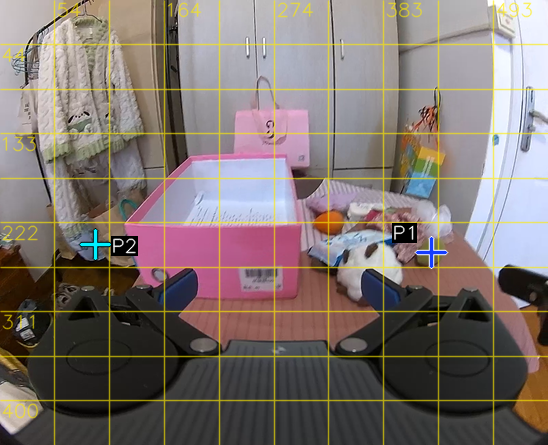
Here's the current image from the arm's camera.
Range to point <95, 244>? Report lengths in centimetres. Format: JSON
{"result_cm": 109.9}
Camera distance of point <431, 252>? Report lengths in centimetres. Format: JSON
{"result_cm": 34.2}
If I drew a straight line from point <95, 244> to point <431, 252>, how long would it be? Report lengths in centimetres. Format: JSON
{"result_cm": 142.5}
